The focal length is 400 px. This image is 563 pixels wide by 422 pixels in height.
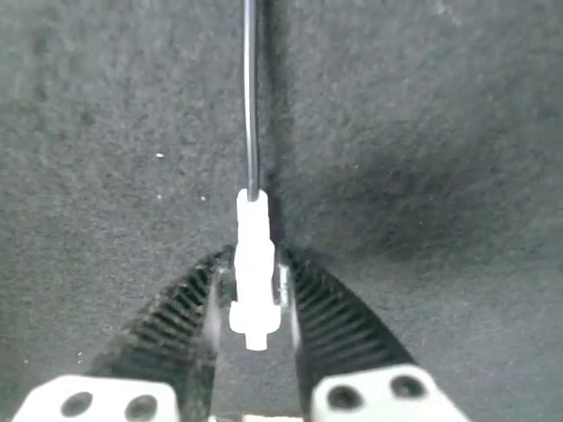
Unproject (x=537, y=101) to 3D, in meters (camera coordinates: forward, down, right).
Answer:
(0.093, -0.024, 0.060)

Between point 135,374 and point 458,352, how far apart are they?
0.114 meters

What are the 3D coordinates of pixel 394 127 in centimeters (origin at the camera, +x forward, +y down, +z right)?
(9.8, -1.9, 2.9)

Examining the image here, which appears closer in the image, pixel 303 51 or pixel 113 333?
pixel 303 51

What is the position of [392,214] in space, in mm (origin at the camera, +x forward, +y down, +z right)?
(112, 3, 32)

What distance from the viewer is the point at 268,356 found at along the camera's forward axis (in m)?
0.150

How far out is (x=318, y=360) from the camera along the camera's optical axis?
8.6cm

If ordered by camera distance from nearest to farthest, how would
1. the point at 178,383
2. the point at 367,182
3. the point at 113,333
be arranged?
1. the point at 178,383
2. the point at 367,182
3. the point at 113,333

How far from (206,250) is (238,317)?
23 mm

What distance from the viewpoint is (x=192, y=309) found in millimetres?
100

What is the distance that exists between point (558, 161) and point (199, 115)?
0.091 m

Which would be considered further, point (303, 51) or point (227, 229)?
point (227, 229)

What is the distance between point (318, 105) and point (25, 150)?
7.8cm

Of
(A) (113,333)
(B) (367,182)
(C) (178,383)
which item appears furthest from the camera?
(A) (113,333)

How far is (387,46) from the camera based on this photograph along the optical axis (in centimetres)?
8.8

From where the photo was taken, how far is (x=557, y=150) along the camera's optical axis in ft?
0.325

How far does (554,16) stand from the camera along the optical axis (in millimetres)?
83

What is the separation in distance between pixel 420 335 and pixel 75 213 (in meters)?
0.119

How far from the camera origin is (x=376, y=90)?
0.305 ft

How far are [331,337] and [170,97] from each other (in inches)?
2.68

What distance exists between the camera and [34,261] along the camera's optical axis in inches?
5.04

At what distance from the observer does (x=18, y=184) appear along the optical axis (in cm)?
11.2
